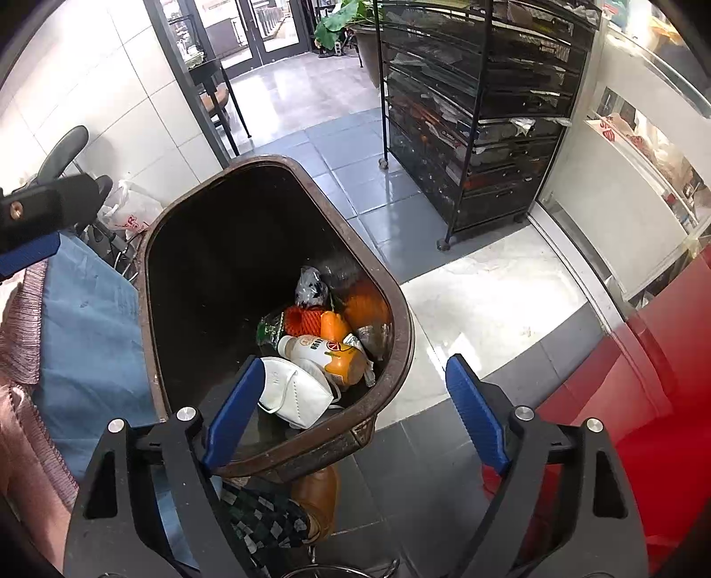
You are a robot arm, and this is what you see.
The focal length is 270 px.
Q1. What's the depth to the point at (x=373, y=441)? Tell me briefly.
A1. 59.2 centimetres or so.

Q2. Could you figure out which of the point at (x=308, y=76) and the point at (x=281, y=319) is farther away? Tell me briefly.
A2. The point at (x=308, y=76), by depth.

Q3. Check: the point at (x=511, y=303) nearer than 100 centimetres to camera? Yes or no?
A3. yes

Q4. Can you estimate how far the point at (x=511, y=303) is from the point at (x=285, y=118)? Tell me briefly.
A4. Close to 189.0 centimetres.

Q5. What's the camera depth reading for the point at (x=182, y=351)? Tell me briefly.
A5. 23.8 centimetres.

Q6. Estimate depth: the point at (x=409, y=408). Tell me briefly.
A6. Its depth is about 61.9 centimetres.

